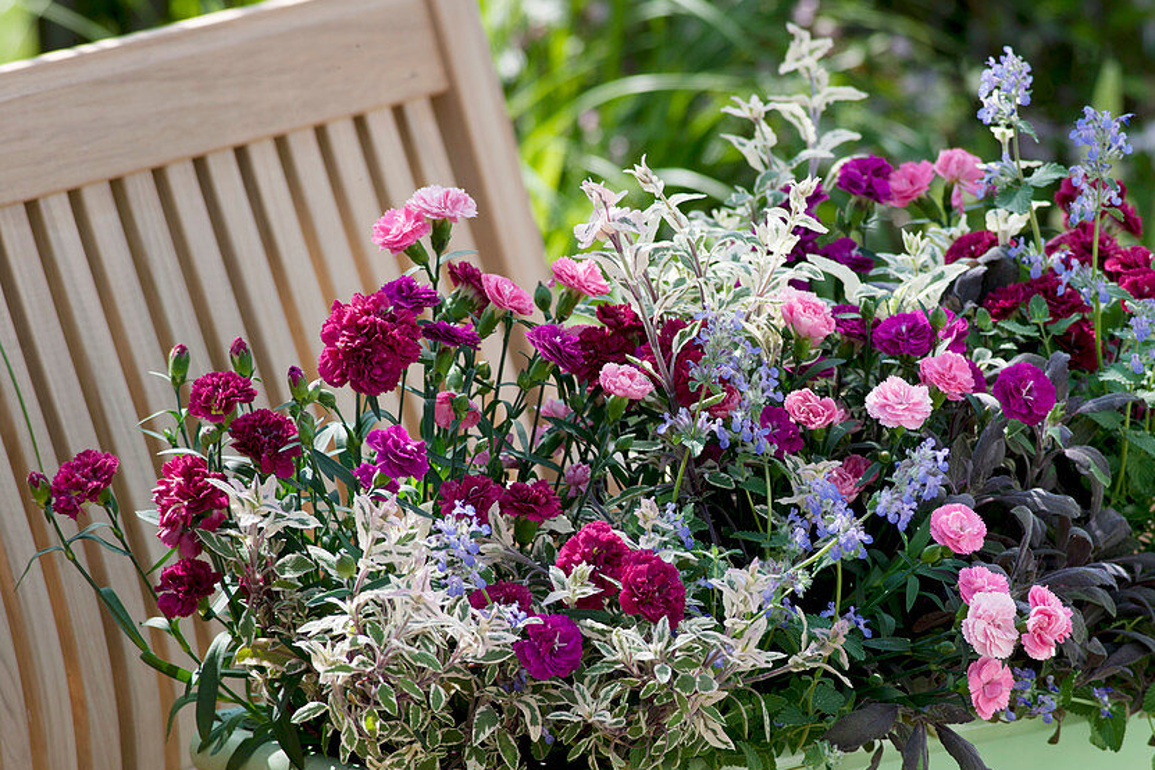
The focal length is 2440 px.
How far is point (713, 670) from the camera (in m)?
0.964
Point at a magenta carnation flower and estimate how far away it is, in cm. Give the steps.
Position in the image: (367, 345)
Edges: (330, 384), (399, 312)
Size in pixels = √((399 − 330)² + (384 − 312)²) = 100 px
Actual size ≈ 3.9 cm
Depth = focal length × actual size / size in pixels = 2440 × 3.9 / 100 = 95.2 cm
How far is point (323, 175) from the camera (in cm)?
138.9
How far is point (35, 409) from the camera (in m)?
1.230
